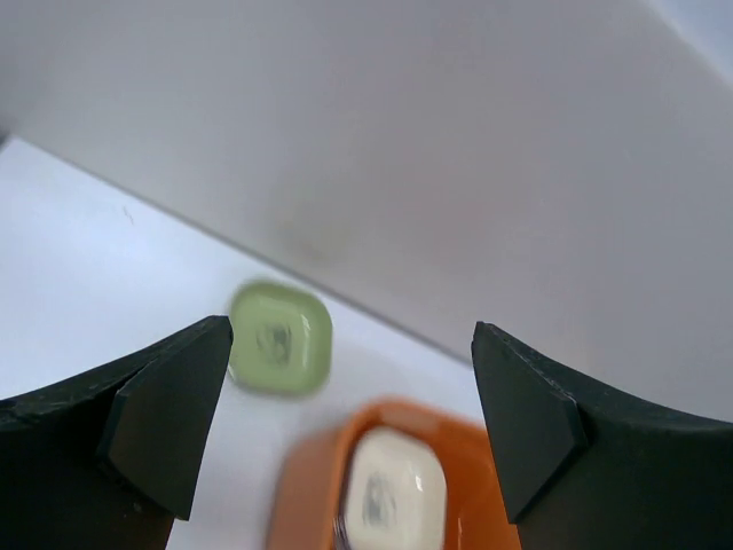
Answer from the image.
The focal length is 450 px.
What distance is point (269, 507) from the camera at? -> 504mm
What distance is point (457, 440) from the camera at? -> 555mm
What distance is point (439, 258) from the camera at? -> 550mm
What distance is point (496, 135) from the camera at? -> 386mm
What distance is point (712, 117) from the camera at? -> 334mm
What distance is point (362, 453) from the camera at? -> 500mm
